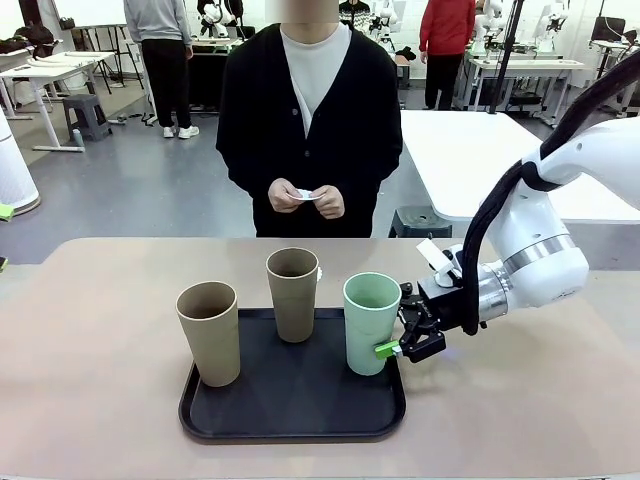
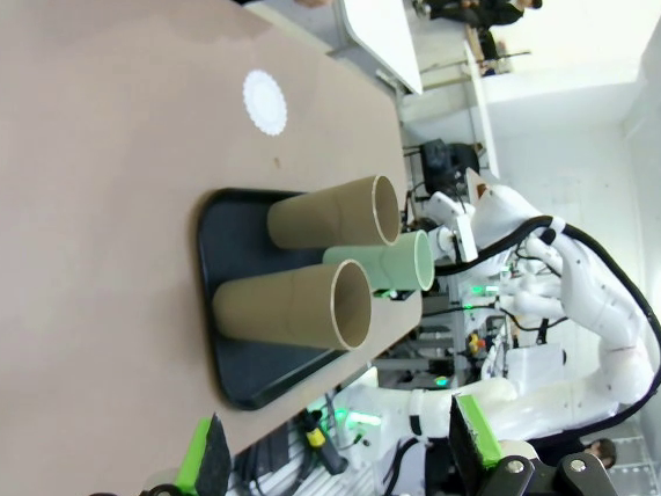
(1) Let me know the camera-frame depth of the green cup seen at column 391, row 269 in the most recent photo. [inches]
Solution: 24.1 inches
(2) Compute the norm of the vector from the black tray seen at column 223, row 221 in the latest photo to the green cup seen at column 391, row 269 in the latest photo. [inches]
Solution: 10.2 inches
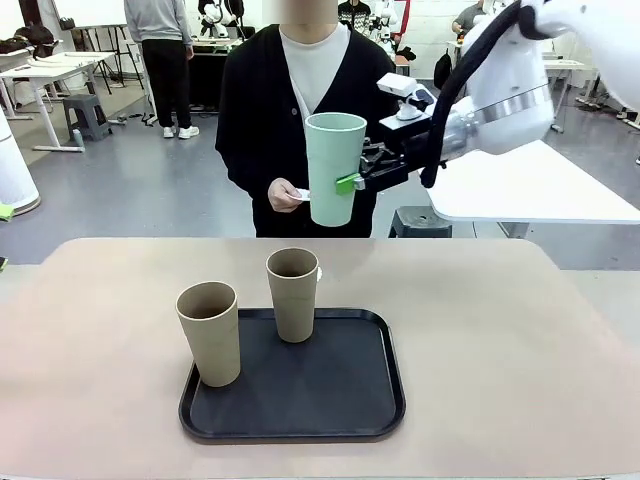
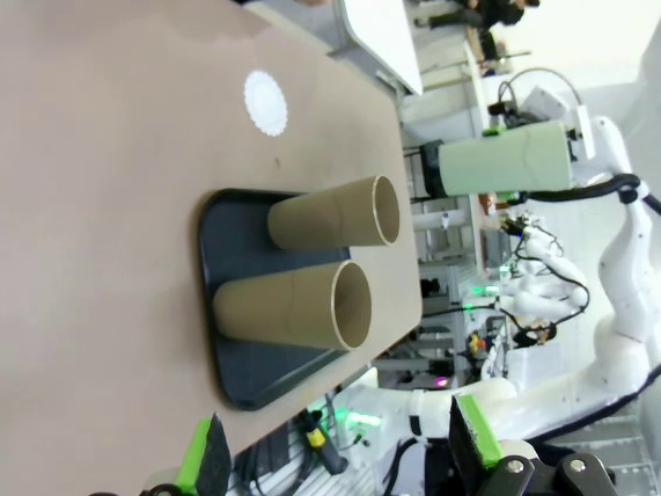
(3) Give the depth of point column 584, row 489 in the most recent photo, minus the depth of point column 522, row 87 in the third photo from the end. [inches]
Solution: -121.3 inches
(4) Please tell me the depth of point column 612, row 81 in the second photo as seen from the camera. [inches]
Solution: 110.8 inches
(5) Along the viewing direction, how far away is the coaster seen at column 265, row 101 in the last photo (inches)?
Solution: 22.5 inches
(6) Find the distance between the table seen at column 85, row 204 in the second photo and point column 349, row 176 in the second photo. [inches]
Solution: 20.8 inches
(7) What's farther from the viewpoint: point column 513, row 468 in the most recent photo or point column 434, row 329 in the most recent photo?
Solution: Point column 434, row 329 in the most recent photo
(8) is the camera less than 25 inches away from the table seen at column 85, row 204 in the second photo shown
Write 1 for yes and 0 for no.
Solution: 1
